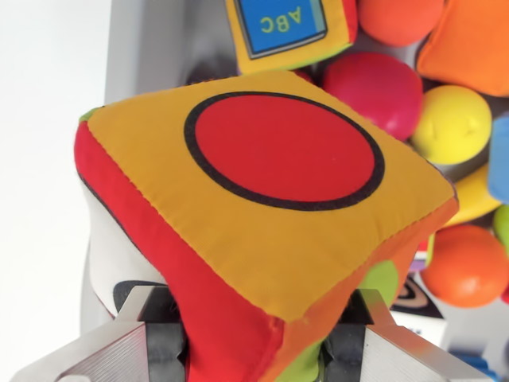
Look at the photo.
The span of the yellow ball at x=453, y=130 from edge to edge is 0.051 meters.
The distance from the orange ball at x=467, y=272 to the yellow ball at x=453, y=130 is 0.116 meters.
